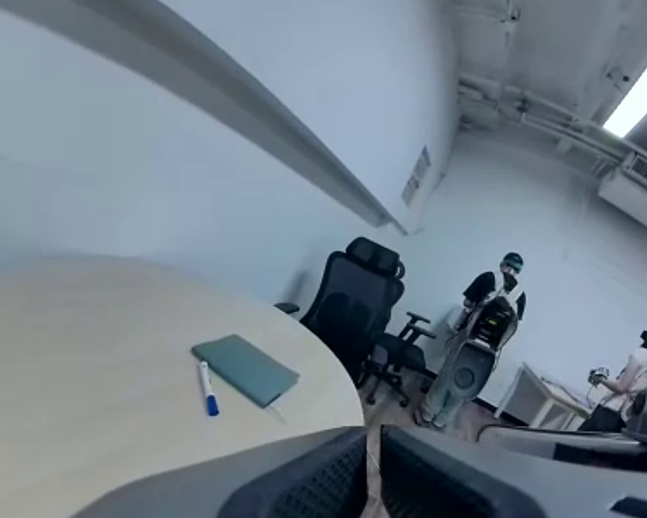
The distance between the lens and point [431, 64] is 2.05 meters.
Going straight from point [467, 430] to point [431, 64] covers 3.59 meters.
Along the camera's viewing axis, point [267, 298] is 1.90 meters out.
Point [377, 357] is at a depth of 1.37 meters.
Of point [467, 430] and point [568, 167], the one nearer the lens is point [467, 430].
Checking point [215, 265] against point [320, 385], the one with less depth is point [320, 385].
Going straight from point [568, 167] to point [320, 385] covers 4.04 meters.
